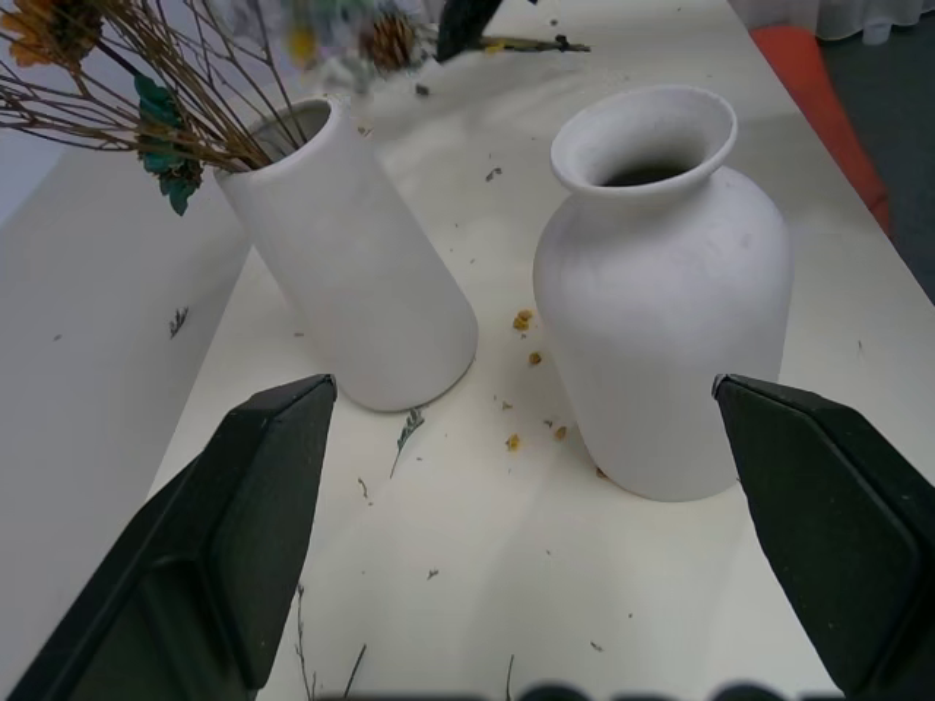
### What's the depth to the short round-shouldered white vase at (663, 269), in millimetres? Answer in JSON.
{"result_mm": 145}

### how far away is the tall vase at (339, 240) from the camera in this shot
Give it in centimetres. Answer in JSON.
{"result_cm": 22.2}

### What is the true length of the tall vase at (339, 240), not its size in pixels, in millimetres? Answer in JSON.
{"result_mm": 142}

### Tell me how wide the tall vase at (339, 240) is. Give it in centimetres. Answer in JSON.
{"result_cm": 6.3}

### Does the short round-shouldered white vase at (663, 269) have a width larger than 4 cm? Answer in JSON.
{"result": true}

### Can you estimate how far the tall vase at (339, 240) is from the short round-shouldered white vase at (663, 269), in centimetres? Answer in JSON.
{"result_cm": 12.8}

